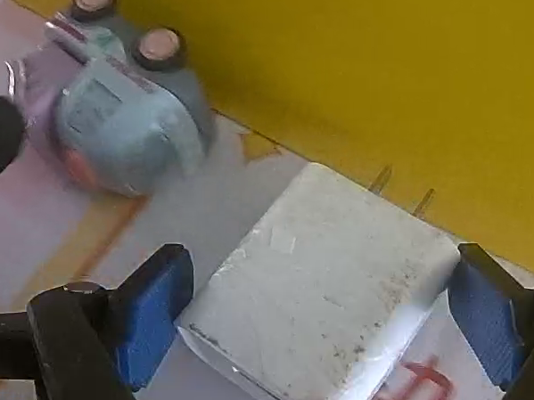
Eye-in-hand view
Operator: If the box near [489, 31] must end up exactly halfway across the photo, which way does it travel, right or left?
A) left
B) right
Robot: A
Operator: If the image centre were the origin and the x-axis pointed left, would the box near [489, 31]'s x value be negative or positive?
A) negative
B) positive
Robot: A
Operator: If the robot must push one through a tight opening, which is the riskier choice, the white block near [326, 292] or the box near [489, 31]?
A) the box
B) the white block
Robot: A
